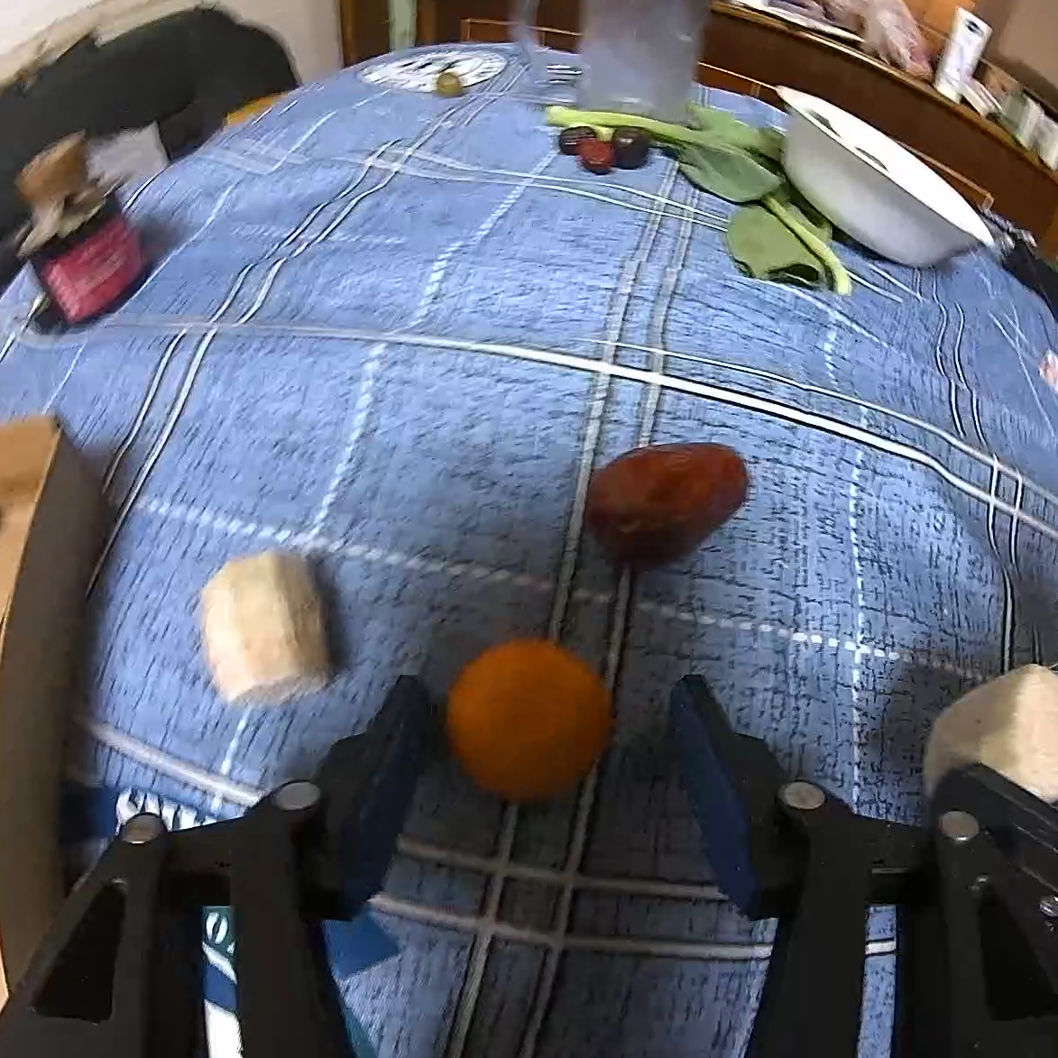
If depth is the z coordinate along the optical axis, pointing away from the lens, is the depth of the large orange at pixel <529, 712> higher than that of the red fruit at pixel <593, 150>? Answer: No
If the photo is revealed on screen with an upward wipe, which of the red fruit at pixel <593, 150> or the large orange at pixel <529, 712> shows up first? Answer: The large orange
With +z pointing forward from the camera, does the large orange at pixel <529, 712> have the greater z coordinate compared with the red fruit at pixel <593, 150>? Answer: No
